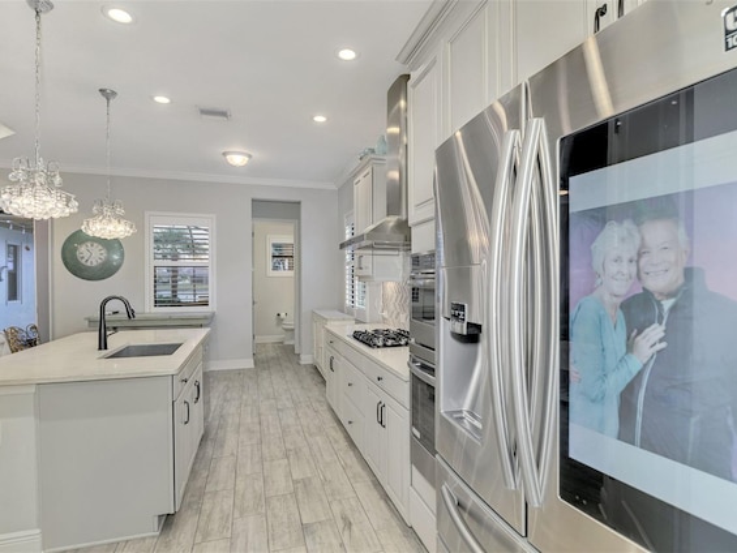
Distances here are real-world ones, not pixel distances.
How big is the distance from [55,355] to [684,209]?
3198 mm

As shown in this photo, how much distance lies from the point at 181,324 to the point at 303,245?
2091mm

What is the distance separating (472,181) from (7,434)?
2.49m

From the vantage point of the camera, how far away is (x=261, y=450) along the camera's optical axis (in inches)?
130

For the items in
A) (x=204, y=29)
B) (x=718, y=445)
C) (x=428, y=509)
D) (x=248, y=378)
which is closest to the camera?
(x=718, y=445)

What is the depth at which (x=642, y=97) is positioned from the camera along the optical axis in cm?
65

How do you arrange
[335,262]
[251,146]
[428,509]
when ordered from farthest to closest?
[335,262]
[251,146]
[428,509]

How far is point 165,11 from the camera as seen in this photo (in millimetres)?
2272

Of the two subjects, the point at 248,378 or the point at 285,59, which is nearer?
the point at 285,59

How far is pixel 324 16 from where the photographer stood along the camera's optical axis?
228 centimetres

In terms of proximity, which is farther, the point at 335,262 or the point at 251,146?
the point at 335,262

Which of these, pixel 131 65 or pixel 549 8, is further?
pixel 131 65

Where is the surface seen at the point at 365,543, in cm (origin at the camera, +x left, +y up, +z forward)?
(1, -140, 211)

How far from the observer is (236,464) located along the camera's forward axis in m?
3.03

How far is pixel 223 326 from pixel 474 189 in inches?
223

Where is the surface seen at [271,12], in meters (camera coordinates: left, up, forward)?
(0.53, 1.46, 2.25)

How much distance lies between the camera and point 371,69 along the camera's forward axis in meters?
2.85

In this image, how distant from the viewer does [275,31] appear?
95.8 inches

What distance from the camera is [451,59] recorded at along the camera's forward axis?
72.8 inches

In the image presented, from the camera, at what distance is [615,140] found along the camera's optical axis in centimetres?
71

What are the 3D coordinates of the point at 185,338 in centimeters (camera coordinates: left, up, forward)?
(149, -51, 338)

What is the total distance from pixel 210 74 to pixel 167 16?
668 mm

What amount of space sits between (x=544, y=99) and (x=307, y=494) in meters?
2.61
